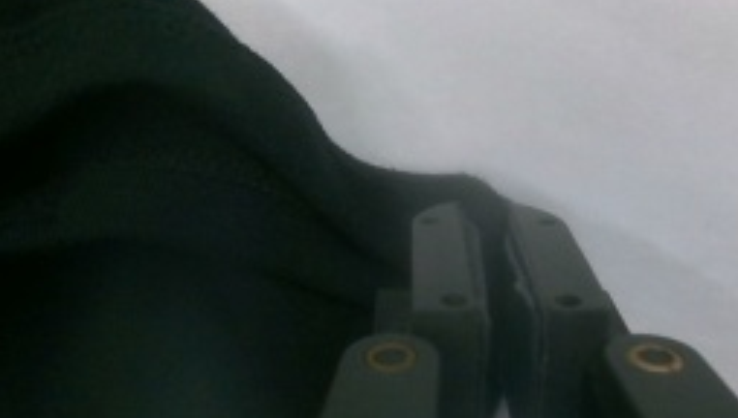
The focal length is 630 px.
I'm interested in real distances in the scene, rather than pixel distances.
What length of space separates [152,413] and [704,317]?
0.343 ft

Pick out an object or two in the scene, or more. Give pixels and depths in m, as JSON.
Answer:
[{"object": "cloth", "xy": [30, 161], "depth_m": 0.132}]

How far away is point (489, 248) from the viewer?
10.4cm

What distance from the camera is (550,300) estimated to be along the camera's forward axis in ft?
0.251

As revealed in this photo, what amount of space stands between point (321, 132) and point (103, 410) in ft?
0.224

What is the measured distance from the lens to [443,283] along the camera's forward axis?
0.082 meters

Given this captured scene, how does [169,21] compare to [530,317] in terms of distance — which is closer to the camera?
[530,317]

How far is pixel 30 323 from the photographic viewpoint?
0.441 ft

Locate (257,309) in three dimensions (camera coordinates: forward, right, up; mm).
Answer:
(123, -21, -19)

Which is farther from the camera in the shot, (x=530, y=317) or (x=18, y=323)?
(x=18, y=323)

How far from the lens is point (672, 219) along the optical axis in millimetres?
118

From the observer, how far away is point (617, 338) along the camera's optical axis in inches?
2.82

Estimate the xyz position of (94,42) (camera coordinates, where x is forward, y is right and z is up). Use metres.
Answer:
(0.134, -0.056, 0.034)

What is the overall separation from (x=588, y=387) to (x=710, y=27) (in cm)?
9.9

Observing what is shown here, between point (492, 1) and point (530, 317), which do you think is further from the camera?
point (492, 1)

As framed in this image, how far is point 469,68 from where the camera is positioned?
0.137 meters

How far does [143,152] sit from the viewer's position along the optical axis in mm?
129

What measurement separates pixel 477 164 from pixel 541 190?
1.4cm
